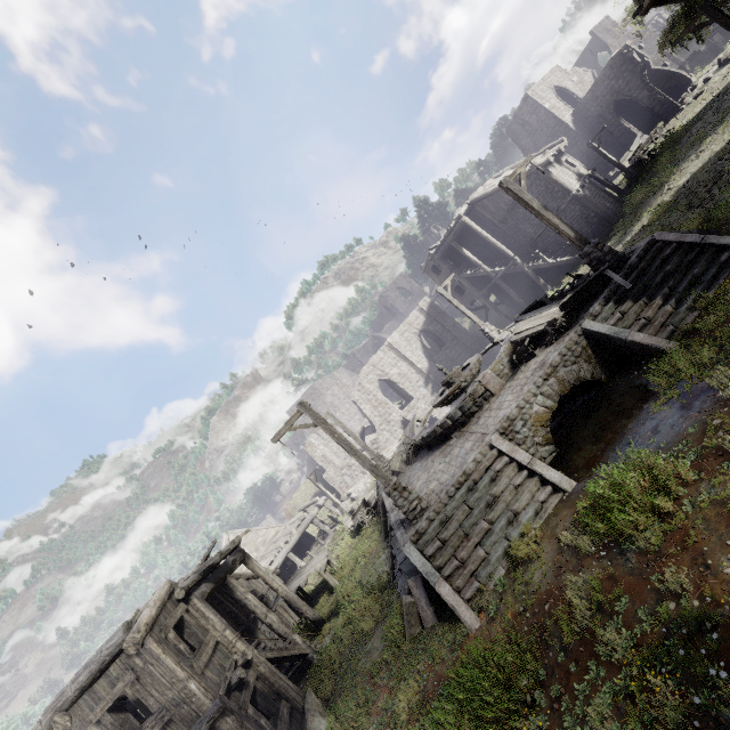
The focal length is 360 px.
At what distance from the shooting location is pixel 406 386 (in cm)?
3675

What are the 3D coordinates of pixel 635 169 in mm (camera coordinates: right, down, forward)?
(19993, -14437, 26938)

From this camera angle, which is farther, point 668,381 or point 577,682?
point 668,381

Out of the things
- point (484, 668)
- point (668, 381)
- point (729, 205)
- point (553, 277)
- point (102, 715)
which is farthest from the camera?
point (553, 277)

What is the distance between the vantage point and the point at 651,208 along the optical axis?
65.9ft

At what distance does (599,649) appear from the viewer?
16.8 ft

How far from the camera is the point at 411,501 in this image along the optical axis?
10.4m

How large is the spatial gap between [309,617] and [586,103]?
43919 millimetres

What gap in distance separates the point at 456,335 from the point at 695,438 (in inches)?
1234

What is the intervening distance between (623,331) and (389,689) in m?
10.6

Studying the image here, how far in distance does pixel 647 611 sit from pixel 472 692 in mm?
3159

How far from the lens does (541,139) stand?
118 ft

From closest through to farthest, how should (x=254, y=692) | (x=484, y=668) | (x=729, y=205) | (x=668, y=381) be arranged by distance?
1. (x=484, y=668)
2. (x=668, y=381)
3. (x=254, y=692)
4. (x=729, y=205)

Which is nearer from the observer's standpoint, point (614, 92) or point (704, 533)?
point (704, 533)

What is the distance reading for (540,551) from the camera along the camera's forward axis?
755cm

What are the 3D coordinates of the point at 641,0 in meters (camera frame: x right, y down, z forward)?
(9.31, -12.27, 12.29)

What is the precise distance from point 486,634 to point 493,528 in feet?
7.19

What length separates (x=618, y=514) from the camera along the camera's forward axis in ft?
19.3

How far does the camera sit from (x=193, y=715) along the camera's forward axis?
8.79 metres

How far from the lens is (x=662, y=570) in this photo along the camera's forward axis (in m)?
5.22

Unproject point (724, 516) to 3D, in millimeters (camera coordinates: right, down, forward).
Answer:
(4972, 2088, 5043)

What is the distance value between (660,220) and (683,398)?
15340mm

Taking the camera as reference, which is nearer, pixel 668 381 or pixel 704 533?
pixel 704 533
